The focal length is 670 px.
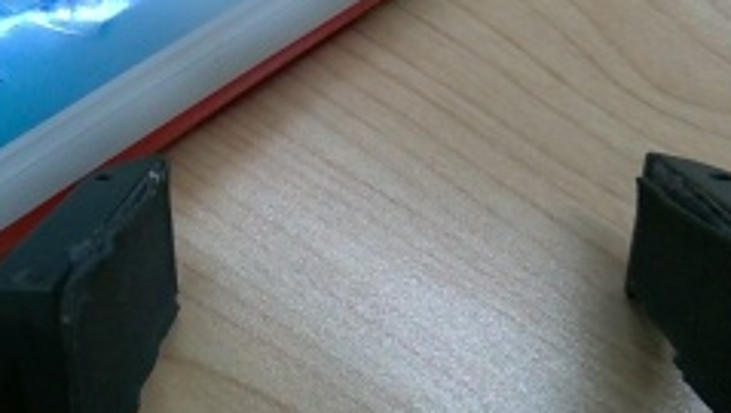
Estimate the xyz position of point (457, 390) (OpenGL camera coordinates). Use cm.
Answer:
(1.4, -2.7, -10.1)

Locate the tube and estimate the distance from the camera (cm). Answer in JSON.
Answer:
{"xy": [77, 22], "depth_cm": 9.0}

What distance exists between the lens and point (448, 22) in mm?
131

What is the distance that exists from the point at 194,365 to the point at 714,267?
0.235 ft

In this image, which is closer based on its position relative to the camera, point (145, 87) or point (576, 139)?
point (145, 87)

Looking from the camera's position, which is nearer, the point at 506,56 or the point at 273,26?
the point at 273,26

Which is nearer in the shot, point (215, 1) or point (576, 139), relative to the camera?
point (215, 1)

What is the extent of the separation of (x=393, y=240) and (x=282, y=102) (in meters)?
0.034

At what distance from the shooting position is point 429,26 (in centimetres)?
13.0

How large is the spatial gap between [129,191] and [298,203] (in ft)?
0.126

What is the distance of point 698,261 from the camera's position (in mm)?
76

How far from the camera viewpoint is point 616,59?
128mm

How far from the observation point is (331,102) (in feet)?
0.401

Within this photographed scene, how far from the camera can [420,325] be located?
10.5 centimetres

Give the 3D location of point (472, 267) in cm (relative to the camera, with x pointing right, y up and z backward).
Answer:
(1.7, -1.0, -10.9)

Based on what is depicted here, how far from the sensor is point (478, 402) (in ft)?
0.330

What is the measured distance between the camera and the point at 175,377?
10.1cm

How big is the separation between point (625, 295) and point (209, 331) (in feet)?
0.216
